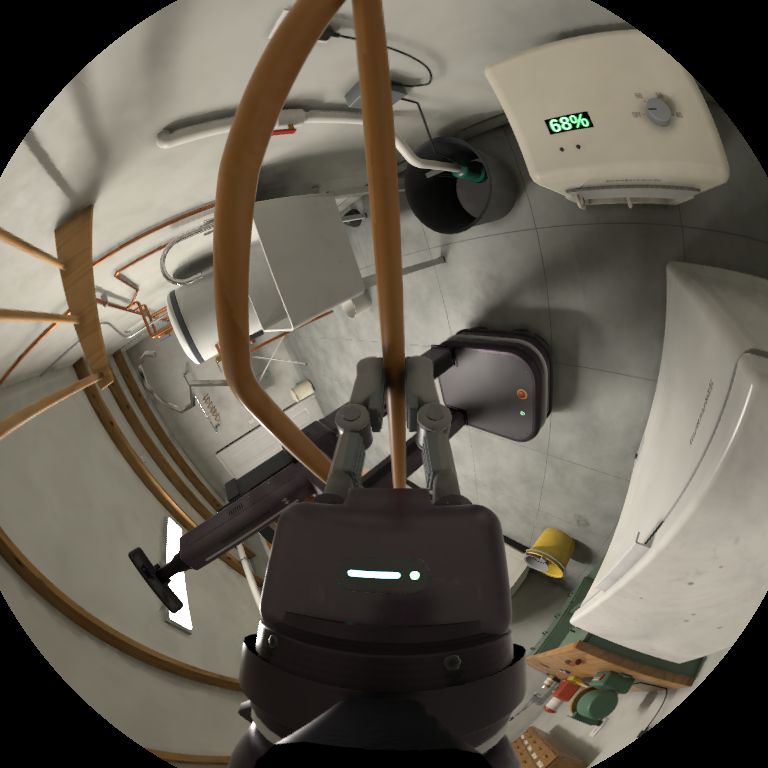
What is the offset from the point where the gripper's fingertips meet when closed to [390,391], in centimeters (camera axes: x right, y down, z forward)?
(-0.2, 0.3, 0.2)

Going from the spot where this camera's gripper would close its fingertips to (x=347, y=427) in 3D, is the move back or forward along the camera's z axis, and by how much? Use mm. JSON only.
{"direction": "back", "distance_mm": 28}

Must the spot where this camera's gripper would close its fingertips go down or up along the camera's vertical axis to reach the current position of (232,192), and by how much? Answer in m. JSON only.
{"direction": "up", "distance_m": 0.065}

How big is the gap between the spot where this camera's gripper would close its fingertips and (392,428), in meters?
0.032

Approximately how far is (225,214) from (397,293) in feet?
0.229

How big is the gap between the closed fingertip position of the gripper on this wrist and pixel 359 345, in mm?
2304

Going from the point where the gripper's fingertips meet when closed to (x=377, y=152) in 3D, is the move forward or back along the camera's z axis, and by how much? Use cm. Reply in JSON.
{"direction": "back", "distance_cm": 6.3}

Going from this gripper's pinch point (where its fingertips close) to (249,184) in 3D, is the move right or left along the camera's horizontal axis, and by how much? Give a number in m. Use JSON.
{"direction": "left", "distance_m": 0.051}

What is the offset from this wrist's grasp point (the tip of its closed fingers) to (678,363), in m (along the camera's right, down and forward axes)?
(0.697, -0.049, 0.218)

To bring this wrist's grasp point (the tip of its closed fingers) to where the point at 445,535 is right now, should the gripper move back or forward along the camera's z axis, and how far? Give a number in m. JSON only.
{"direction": "back", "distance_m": 0.070}

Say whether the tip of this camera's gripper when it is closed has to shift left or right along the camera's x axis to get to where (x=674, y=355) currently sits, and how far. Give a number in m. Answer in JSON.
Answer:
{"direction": "right", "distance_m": 0.762}

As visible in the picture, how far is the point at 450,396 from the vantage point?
1.332 metres

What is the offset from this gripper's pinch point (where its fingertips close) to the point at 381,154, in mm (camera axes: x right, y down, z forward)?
(-6, -69, -62)

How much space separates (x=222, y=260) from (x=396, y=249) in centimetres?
6.5

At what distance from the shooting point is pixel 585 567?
4.360 feet

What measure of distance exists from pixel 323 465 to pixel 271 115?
19.1 cm

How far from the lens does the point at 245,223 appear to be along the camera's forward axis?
0.242 feet

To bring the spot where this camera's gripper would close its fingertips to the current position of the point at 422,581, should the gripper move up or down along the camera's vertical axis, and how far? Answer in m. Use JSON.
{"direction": "down", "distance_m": 0.039}

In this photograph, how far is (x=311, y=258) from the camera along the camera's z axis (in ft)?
2.700

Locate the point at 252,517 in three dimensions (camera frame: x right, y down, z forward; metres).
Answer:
(-0.364, 0.369, 0.600)
